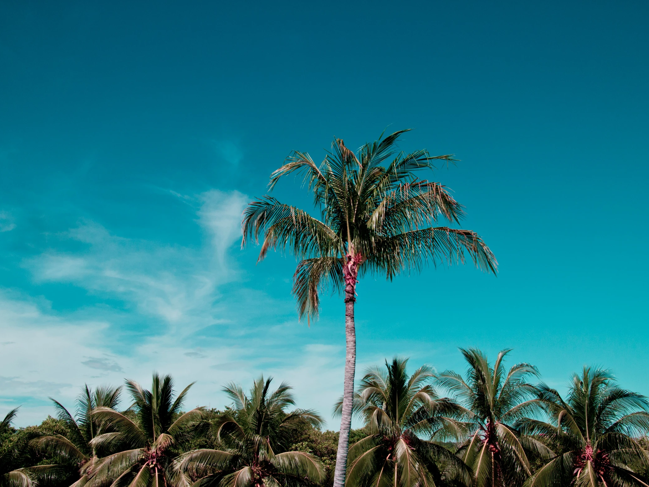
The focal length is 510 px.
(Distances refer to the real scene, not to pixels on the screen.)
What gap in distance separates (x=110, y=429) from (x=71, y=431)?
7.06 feet

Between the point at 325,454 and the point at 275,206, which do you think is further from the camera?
the point at 325,454

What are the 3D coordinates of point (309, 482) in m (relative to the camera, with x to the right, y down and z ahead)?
(-0.56, 9.37, 20.18)

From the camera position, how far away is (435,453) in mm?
19611

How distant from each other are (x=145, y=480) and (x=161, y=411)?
278 cm

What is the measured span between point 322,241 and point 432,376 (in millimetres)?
11096

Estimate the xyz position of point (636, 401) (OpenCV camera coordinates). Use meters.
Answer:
(11.78, 5.95, 19.05)

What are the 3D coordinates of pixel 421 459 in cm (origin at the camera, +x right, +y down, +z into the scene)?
(368, 815, 1927)

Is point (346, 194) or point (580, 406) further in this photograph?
point (580, 406)

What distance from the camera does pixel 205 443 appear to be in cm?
2638

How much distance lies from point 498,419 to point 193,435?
13024mm

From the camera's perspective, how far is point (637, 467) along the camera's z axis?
19.5 meters

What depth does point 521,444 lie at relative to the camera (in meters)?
20.6

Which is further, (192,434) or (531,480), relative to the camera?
(192,434)

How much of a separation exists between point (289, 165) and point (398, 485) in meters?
12.5

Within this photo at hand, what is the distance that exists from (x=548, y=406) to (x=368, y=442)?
757 centimetres

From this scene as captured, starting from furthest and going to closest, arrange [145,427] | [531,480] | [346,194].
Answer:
[145,427] > [531,480] > [346,194]

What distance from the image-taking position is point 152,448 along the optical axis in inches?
849

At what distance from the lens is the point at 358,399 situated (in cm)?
2107

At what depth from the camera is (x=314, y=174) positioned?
12800mm

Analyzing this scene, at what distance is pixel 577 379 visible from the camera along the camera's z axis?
2016cm

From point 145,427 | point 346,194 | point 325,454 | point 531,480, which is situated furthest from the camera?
point 325,454

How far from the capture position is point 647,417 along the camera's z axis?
1894cm
